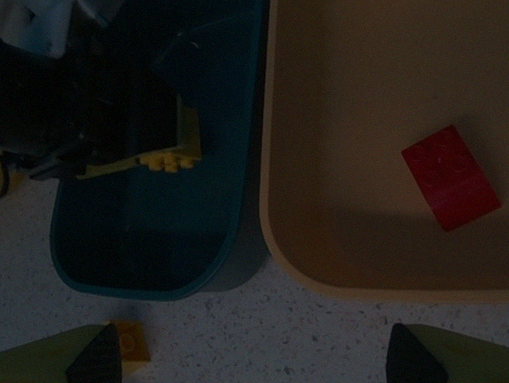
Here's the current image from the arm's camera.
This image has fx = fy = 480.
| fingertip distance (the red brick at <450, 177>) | 193 mm. |
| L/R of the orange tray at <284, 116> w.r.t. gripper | Right. |
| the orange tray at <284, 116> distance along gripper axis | 199 mm. |
